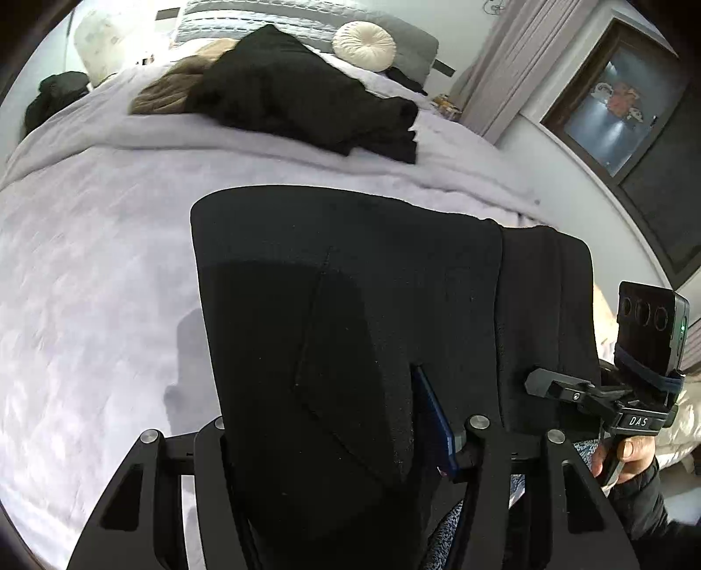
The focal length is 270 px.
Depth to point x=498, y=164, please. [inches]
It's 33.4 in away.
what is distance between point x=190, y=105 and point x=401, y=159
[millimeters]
I'd say 416 mm.
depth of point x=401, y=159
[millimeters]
493 mm.
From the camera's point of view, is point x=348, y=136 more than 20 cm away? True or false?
true
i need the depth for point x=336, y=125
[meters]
Somewhere near 0.382 m.
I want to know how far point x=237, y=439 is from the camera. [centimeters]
That's 7.2 cm.
